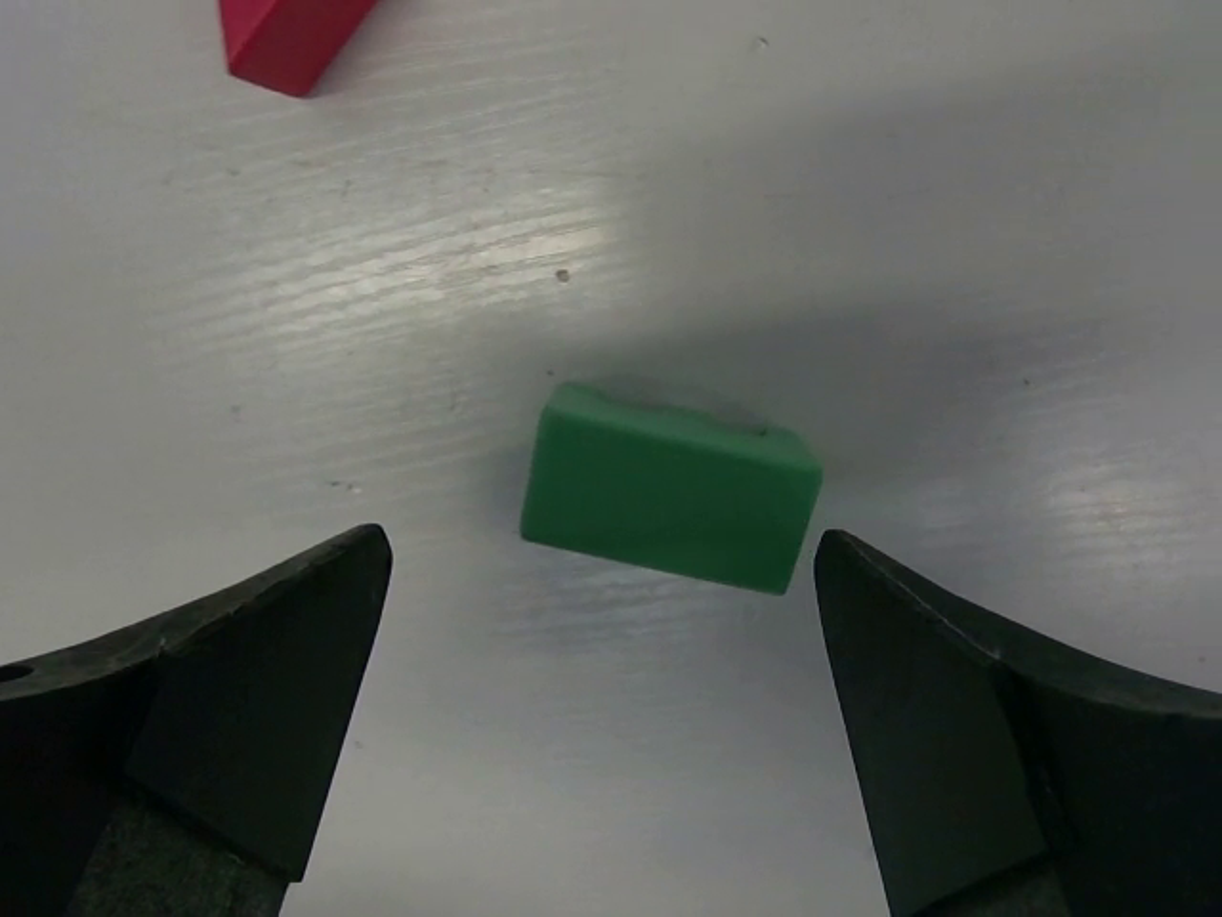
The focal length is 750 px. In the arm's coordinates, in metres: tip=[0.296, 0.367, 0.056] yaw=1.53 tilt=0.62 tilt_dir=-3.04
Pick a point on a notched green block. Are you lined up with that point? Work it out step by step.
Notched green block: pixel (659, 488)
Spot straight below the gripper: (603, 535)
Error right in the picture ≈ 0.012 m
Error up in the picture ≈ 0.010 m
Picture right, in the arm's axes = (cos(yaw), sin(yaw)) = (cos(1.53), sin(1.53)) = (0.041, 0.999)
Picture up, in the arm's axes = (-sin(yaw), cos(yaw)) = (-0.999, 0.041)
Move = error right · picture right + error up · picture up = 0.012 · (0.041, 0.999) + 0.010 · (-0.999, 0.041) = (-0.009, 0.012) m
Goal = tip + move = (0.296, 0.367) + (-0.009, 0.012) = (0.287, 0.379) m
Distance to move = √((-0.009)² + 0.012²) = 0.015 m
Lined up (within 0.02 m)? 0.015 < 0.02, so yes
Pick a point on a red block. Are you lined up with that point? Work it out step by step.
Red block: pixel (281, 42)
Spot straight below the gripper: (603, 535)
Error right in the picture ≈ -0.063 m
Error up in the picture ≈ 0.097 m
Picture right, in the arm's axes = (cos(yaw), sin(yaw)) = (cos(1.53), sin(1.53)) = (0.041, 0.999)
Picture up, in the arm's axes = (-sin(yaw), cos(yaw)) = (-0.999, 0.041)
Move = error right · picture right + error up · picture up = -0.063 · (0.041, 0.999) + 0.097 · (-0.999, 0.041) = (-0.099, -0.059) m
Goal = tip + move = (0.296, 0.367) + (-0.099, -0.059) = (0.197, 0.308) m
Distance to move = √((-0.099)² + (-0.059)²) = 0.115 m
Lined up (within 0.02 m)? 0.115 ≥ 0.02, so no
